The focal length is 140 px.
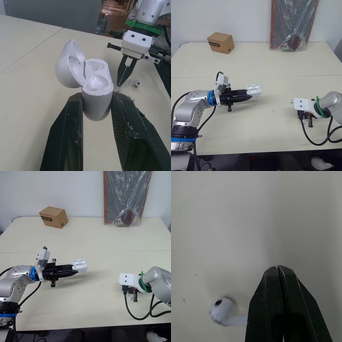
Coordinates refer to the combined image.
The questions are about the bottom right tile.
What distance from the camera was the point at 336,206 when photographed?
0.339 ft

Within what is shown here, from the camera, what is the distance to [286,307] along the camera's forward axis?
0.060 metres

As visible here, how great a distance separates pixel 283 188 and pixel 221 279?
0.279ft

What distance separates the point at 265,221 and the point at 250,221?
0.011m

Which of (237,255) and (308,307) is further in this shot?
(237,255)

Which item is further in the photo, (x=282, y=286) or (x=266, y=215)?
(x=266, y=215)

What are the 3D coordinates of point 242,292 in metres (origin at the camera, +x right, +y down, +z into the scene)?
(-0.011, 0.029, 0.114)

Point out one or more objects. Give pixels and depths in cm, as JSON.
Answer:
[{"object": "earbud", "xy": [223, 314], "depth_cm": 11.3}]

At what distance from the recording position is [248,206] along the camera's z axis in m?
0.104

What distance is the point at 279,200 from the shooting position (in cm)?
10.3

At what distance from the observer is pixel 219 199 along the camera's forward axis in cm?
10.4

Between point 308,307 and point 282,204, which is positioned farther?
point 282,204

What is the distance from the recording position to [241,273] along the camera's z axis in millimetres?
111

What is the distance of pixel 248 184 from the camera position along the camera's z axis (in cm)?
10.2

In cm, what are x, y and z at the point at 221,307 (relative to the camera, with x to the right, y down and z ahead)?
(-2.8, 4.1, 11.3)

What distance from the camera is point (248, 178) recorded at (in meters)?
0.102

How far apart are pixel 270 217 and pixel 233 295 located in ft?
0.223

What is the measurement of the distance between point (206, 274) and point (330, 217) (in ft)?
0.353
